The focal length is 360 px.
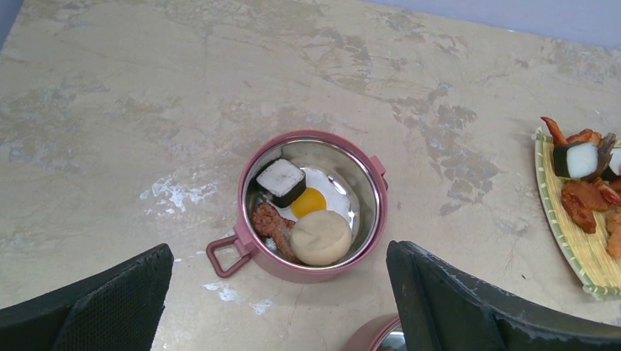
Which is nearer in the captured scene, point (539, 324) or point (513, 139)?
point (539, 324)

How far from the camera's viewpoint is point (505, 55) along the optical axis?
0.576 meters

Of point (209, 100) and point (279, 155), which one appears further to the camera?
point (209, 100)

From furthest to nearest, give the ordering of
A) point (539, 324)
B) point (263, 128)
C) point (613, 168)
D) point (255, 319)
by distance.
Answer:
point (613, 168) > point (263, 128) > point (255, 319) > point (539, 324)

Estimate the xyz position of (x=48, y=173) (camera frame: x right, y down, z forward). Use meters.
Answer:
(-0.272, -0.002, 0.366)

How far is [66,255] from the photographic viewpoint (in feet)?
1.109

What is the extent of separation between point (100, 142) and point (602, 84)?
29.25 inches

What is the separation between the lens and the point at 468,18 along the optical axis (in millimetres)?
591

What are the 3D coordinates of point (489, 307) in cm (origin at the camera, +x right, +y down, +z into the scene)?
(4.0, 3.0, 8.0)

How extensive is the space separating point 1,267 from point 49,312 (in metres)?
0.344

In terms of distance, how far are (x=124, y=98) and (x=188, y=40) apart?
115 millimetres

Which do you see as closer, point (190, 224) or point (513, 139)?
point (190, 224)

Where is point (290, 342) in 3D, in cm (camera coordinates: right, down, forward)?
(-2.0, 16.3, 34.5)

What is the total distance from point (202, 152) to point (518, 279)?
0.396 metres

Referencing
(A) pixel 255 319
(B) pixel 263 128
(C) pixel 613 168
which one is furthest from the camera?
(C) pixel 613 168

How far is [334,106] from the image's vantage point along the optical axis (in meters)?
0.471

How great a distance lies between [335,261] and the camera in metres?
0.330

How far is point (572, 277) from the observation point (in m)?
0.435

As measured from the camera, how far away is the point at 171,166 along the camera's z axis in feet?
1.295

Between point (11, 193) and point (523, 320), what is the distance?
17.39 inches

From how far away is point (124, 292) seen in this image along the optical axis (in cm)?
10.2

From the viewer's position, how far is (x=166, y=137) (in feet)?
1.337

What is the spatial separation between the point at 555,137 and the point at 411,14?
27.7 centimetres
